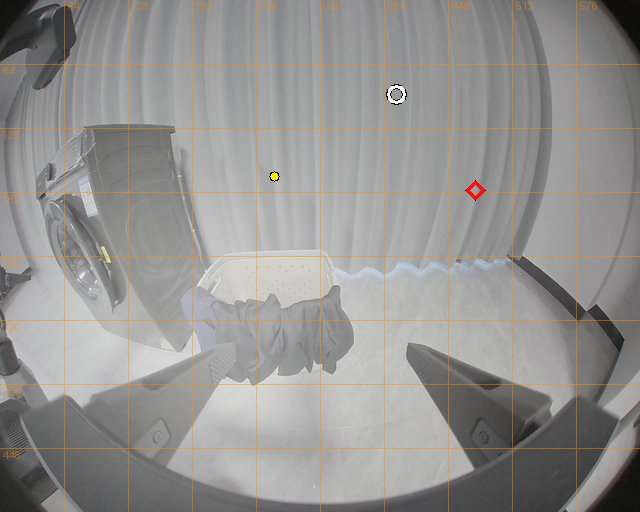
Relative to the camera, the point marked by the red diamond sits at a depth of 32.0 inches.
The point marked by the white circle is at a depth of 24.0 inches.
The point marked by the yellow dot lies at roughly 30.1 inches from the camera.
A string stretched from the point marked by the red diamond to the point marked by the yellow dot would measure 41.5 inches.
